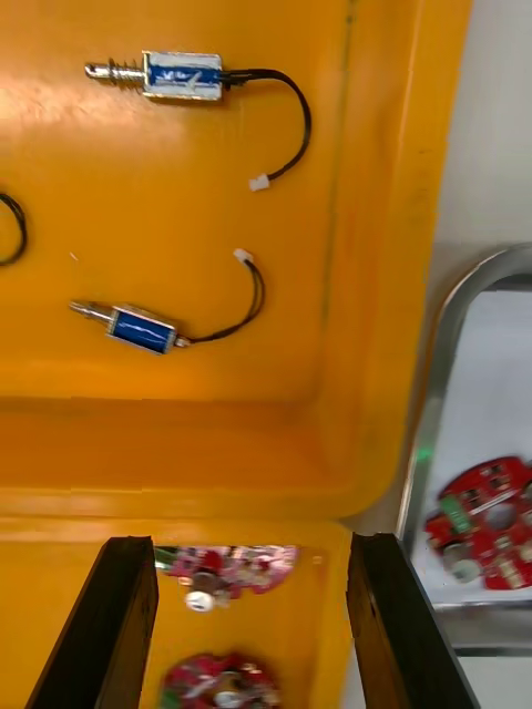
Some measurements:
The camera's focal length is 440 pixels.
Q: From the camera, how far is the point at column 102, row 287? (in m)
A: 0.210
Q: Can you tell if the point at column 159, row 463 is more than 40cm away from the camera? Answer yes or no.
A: No.
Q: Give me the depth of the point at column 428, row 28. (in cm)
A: 11.8
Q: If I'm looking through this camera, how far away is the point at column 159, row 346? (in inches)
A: 8.1
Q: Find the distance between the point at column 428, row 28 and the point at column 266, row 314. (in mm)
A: 129
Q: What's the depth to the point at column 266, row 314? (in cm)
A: 21.7
